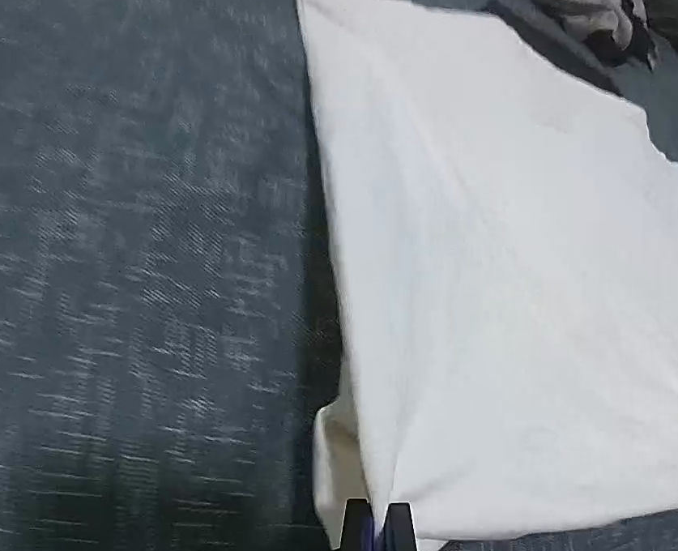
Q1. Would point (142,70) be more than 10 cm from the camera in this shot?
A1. yes

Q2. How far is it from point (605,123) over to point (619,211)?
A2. 10.3 cm

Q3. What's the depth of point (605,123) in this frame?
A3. 36.1 cm

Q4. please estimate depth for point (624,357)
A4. 23.4 cm

